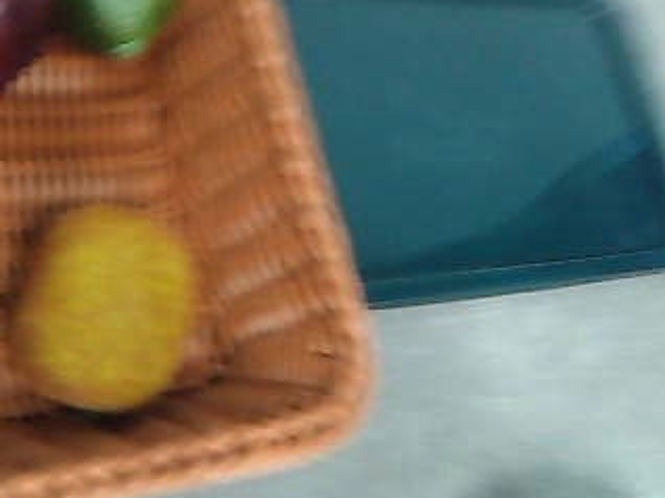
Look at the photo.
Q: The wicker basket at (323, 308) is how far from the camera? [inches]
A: roughly 13.0 in
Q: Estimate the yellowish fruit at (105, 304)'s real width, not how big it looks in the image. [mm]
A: roughly 61 mm
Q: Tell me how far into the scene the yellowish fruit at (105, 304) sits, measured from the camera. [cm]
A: roughly 29.9 cm
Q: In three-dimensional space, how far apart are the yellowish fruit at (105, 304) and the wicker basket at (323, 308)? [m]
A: roughly 0.077 m
